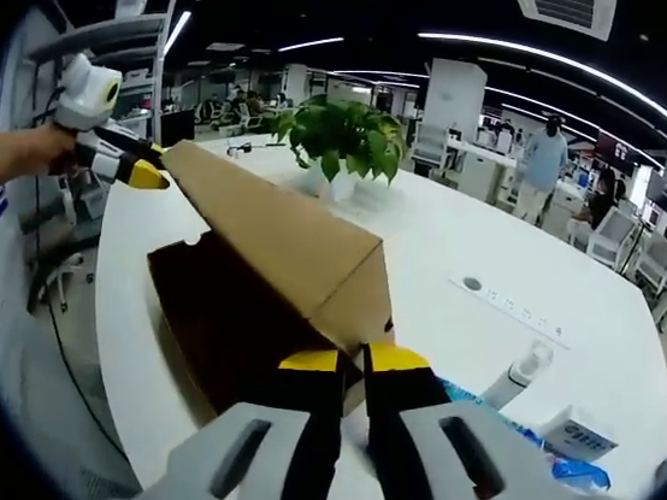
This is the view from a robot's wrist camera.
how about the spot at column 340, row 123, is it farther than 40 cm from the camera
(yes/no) Yes
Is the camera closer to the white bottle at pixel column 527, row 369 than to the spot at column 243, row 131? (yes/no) Yes
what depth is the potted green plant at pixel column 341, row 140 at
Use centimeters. Approx. 57.7 cm
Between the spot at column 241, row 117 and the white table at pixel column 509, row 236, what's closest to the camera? The white table at pixel column 509, row 236
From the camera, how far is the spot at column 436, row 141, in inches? Approx. 112.6 in
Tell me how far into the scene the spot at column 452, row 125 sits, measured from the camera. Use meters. Approx. 4.528 m
